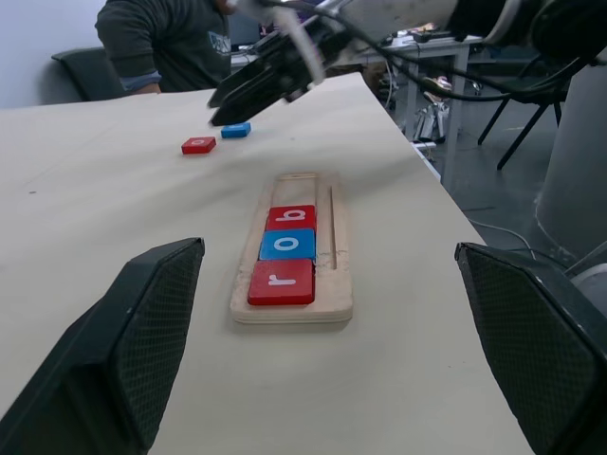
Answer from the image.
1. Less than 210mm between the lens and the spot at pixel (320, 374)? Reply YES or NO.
YES
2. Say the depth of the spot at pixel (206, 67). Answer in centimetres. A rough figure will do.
109cm
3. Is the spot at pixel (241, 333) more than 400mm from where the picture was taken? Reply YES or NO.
NO
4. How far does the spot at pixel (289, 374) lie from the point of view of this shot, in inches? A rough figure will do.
6in
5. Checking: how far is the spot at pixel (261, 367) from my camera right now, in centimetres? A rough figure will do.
16cm
